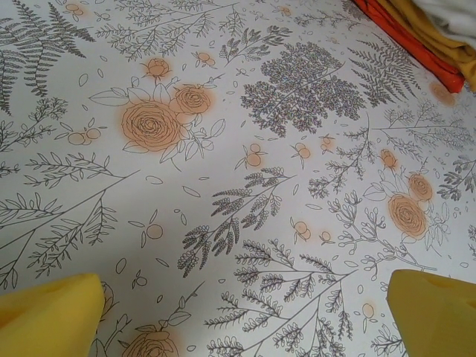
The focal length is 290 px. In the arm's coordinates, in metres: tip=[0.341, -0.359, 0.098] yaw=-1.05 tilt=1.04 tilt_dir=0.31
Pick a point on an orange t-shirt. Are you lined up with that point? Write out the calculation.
Orange t-shirt: at (413, 46)
Going straight down, the gripper lands at: (198, 313)
Error right in the image ≈ 0.258 m
Error up in the image ≈ 0.328 m
Image right, in the arm's axes = (cos(yaw), sin(yaw)) = (cos(-1.05), sin(-1.05)) = (0.498, -0.867)
Image up, in the arm's axes = (-sin(yaw), cos(yaw)) = (0.867, 0.498)
Move = error right × image right + error up × image up = 0.258 × (0.498, -0.867) + 0.328 × (0.867, 0.498) = (0.413, -0.060) m
New position = tip + move = (0.341, -0.359) + (0.413, -0.060) = (0.754, -0.419) m
Distance to move = √(0.413² + (-0.060)²) = 0.417 m
Lined up (within 0.02 m)? 0.417 ≥ 0.02, so no
